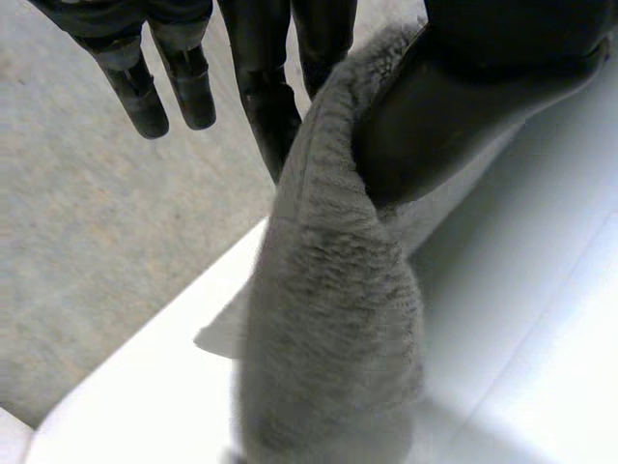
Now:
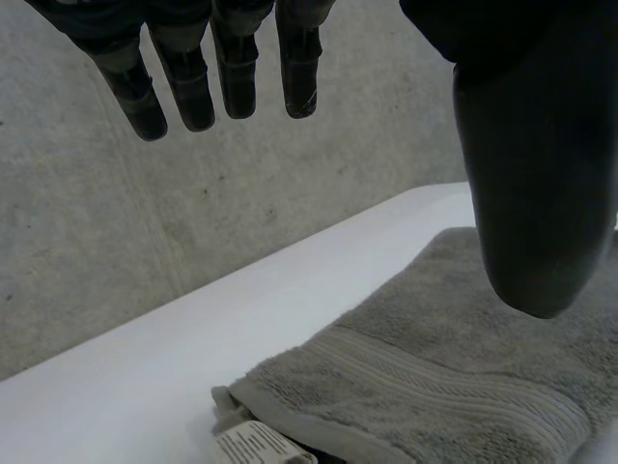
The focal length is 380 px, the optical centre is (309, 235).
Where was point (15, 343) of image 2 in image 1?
[194, 250]
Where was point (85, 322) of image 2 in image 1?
[235, 224]
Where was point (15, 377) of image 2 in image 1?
[204, 273]
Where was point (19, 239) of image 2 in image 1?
[167, 169]
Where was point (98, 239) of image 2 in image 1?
[220, 154]
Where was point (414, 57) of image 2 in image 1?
out of view
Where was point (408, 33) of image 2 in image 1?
out of view
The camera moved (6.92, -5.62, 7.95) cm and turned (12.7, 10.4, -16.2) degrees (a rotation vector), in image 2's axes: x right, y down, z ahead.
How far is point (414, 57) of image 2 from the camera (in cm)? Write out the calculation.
Match in image 1: out of view, so can't triangulate
Depth by eye ≈ 97.3 cm
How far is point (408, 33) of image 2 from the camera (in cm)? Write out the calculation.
Match in image 1: out of view, so can't triangulate
Depth by eye ≈ 95.7 cm
